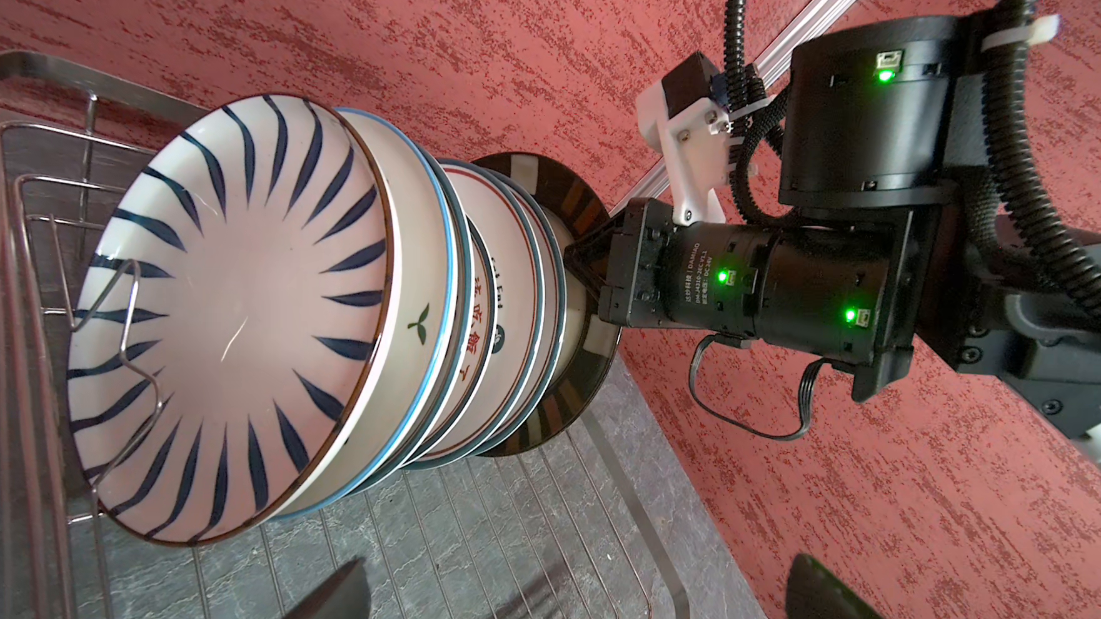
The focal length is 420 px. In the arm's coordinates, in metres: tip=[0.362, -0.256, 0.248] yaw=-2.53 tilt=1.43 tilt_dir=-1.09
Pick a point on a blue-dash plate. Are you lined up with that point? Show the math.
Blue-dash plate: pixel (236, 318)
Where the gripper would land if lowered straight down: below the image
Gap right in the image ≈ -0.109 m
Gap up in the image ≈ 0.129 m
Image right, in the arm's axes = (cos(yaw), sin(yaw)) = (cos(-2.53), sin(-2.53)) = (-0.819, -0.574)
Image up, in the arm's axes = (-sin(yaw), cos(yaw)) = (0.574, -0.819)
Move = gap right * image right + gap up * image up = -0.109 * (-0.819, -0.574) + 0.129 * (0.574, -0.819) = (0.163, -0.043) m
Goal = tip + move = (0.362, -0.256) + (0.163, -0.043) = (0.525, -0.299) m
Distance to move = sqrt(0.163^2 + (-0.043)^2) = 0.169 m
Lined up (within 0.02 m)? 0.169 >= 0.02, so no
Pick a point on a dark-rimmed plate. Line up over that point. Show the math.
Dark-rimmed plate: pixel (568, 384)
Where the gripper would land if lowered straight down: below the image
Gap right in the image ≈ 0.069 m
Gap up in the image ≈ 0.175 m
Image right, in the arm's axes = (cos(yaw), sin(yaw)) = (cos(-2.53), sin(-2.53)) = (-0.819, -0.574)
Image up, in the arm's axes = (-sin(yaw), cos(yaw)) = (0.574, -0.819)
Move = gap right * image right + gap up * image up = 0.069 * (-0.819, -0.574) + 0.175 * (0.574, -0.819) = (0.044, -0.183) m
Goal = tip + move = (0.362, -0.256) + (0.044, -0.183) = (0.406, -0.439) m
Distance to move = sqrt(0.044^2 + (-0.183)^2) = 0.188 m
Lined up before the move (within 0.02 m)? 0.188 >= 0.02, so no
